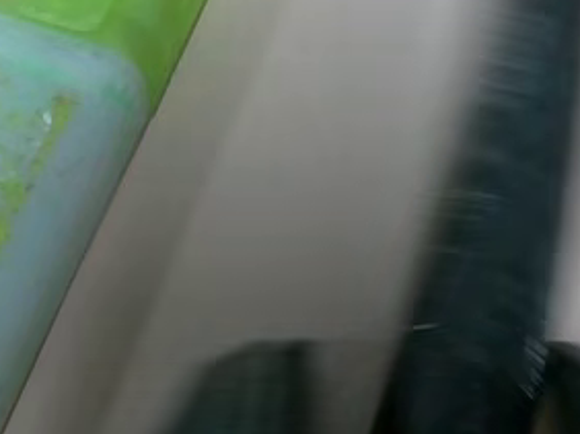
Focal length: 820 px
[request] Distance of the point at (184, 169) relative to the red marker seen at (480, 348) in inches?
[reply] About 1.9 in.
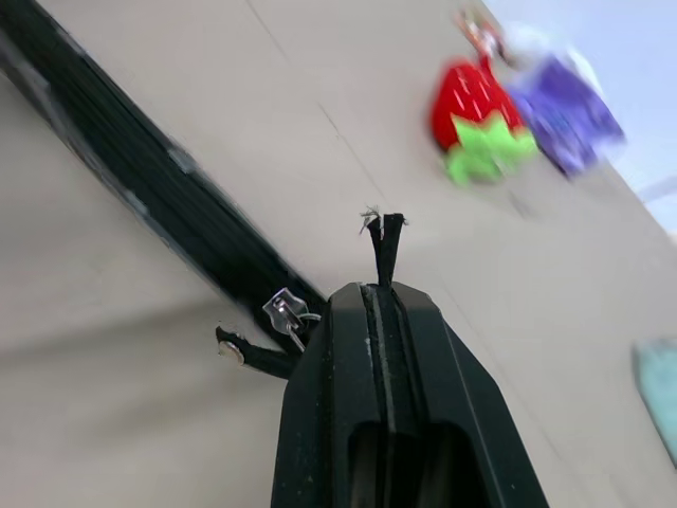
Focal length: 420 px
[request] Distance of the point at (408, 137) relative to the thin black strap seen at (385, 246) in inches?
[reply] About 11.2 in.
